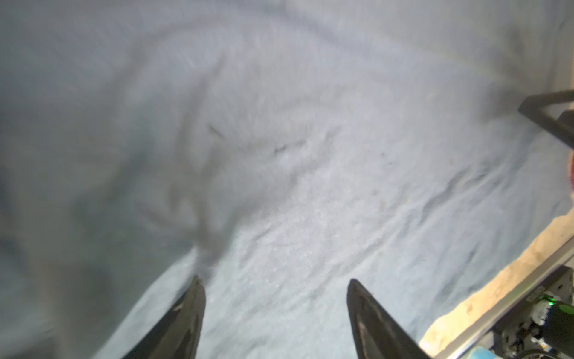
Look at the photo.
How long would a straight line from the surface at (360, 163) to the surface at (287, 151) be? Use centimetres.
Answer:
6.6cm
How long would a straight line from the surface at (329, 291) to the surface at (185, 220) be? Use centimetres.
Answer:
13.0cm
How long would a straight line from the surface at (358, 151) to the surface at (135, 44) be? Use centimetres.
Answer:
16.3cm
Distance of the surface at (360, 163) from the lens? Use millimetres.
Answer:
168mm
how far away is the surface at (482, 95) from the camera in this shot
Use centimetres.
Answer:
21.3cm
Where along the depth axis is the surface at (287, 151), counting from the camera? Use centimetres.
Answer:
14.6cm
